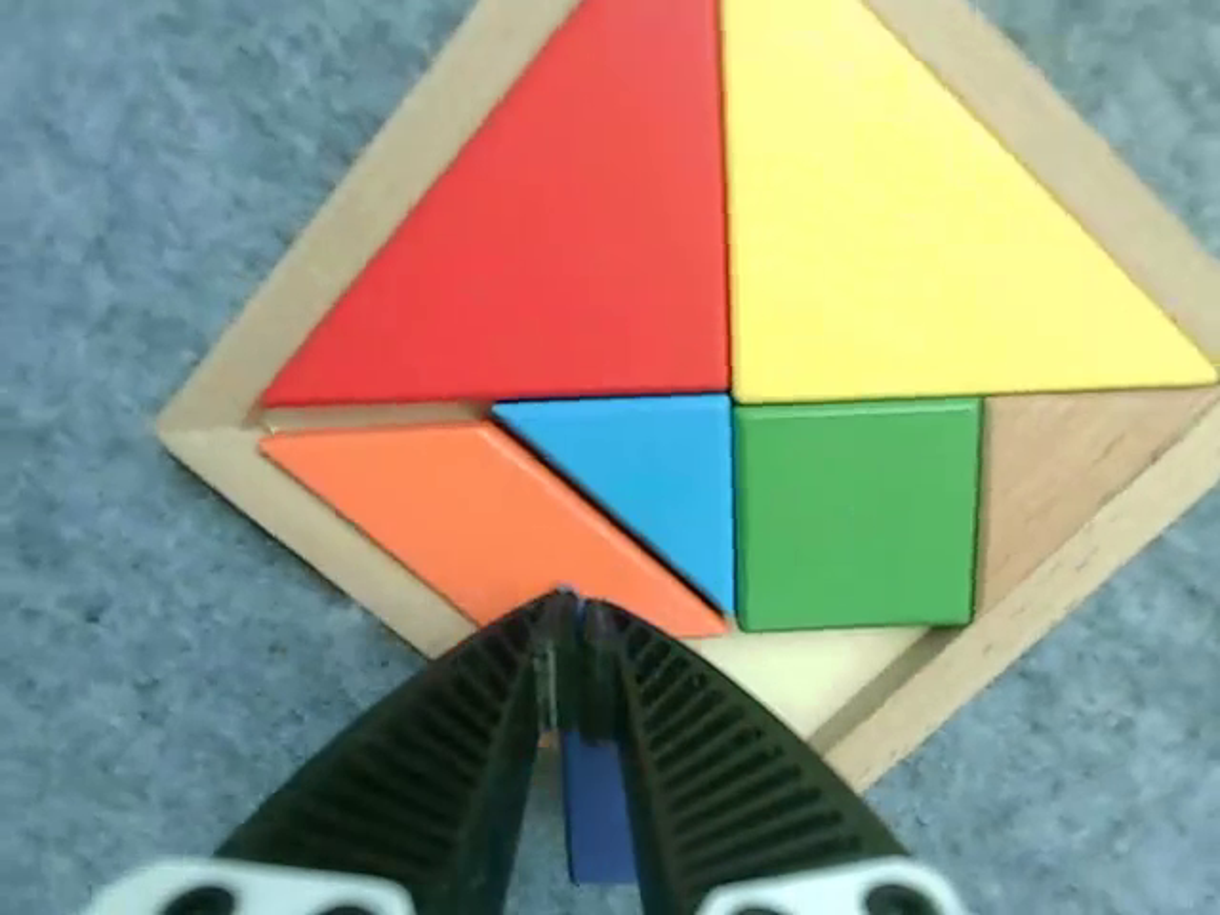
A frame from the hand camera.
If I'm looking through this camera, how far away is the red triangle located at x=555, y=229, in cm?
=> 11.7 cm
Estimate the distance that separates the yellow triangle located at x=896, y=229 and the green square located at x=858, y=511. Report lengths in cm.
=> 4.0 cm
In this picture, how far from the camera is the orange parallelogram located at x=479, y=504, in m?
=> 0.128 m
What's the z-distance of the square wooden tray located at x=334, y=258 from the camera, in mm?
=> 119 mm
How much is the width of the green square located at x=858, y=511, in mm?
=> 35 mm
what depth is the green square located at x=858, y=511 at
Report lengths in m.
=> 0.125 m
